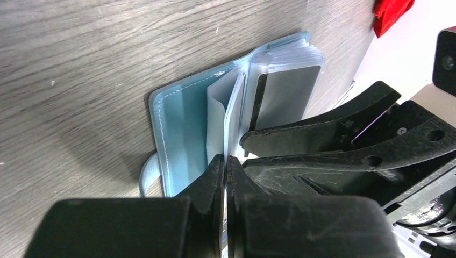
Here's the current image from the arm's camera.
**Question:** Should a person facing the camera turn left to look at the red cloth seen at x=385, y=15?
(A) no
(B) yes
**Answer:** (B) yes

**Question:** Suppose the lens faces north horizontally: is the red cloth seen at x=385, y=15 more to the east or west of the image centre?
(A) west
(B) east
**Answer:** (B) east

